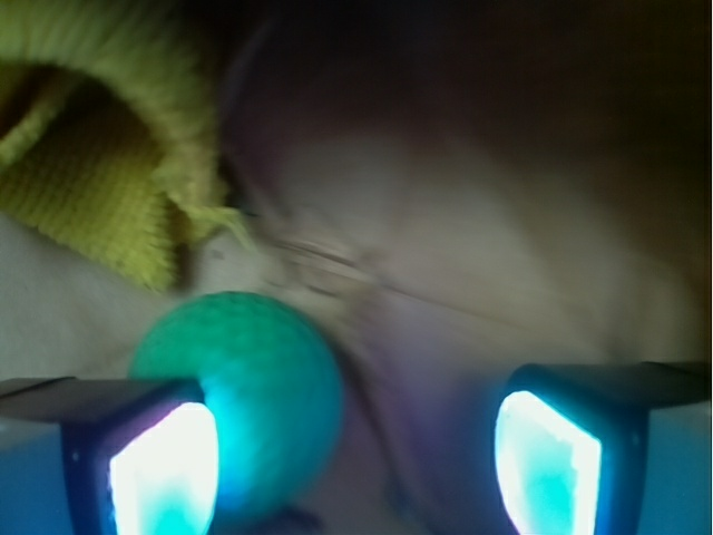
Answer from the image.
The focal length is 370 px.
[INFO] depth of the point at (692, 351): 0.082 m
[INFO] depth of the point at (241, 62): 0.091 m
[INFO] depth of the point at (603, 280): 0.087 m
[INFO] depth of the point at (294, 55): 0.092 m
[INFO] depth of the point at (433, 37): 0.092 m
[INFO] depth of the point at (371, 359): 0.087 m
